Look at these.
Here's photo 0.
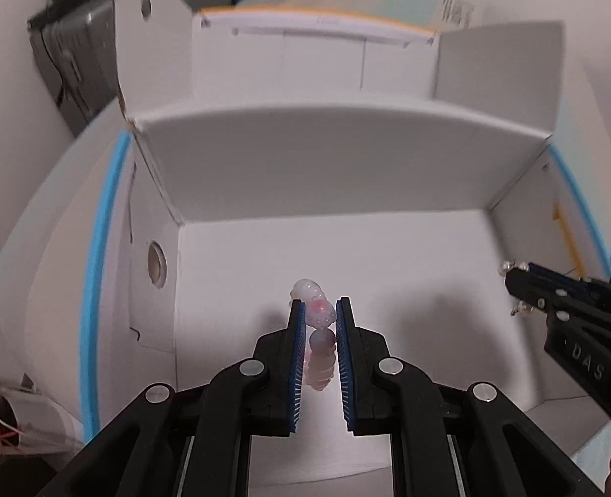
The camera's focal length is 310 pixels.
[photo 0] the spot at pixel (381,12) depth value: 545 mm
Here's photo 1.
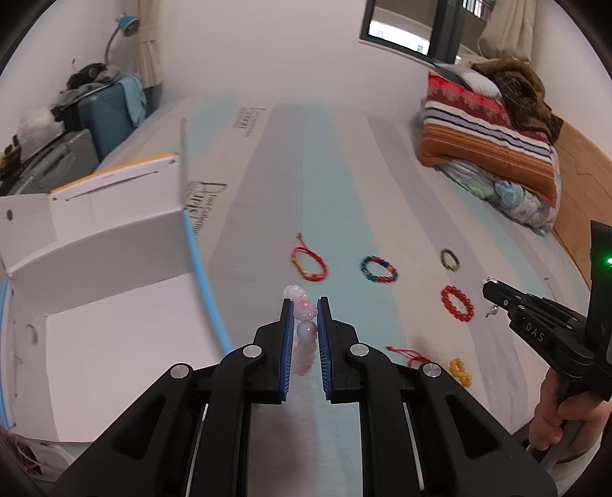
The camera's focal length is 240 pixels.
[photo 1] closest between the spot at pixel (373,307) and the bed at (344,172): The spot at pixel (373,307)
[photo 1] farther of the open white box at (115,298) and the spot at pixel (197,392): The open white box at (115,298)
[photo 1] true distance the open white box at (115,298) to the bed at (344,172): 631 mm
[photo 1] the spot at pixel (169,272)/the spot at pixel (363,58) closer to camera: The spot at pixel (169,272)
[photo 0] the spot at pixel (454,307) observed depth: 247 mm
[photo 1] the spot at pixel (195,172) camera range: 549 mm
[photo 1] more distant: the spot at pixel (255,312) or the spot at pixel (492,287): The spot at pixel (255,312)
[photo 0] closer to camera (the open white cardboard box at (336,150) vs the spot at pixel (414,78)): The open white cardboard box at (336,150)
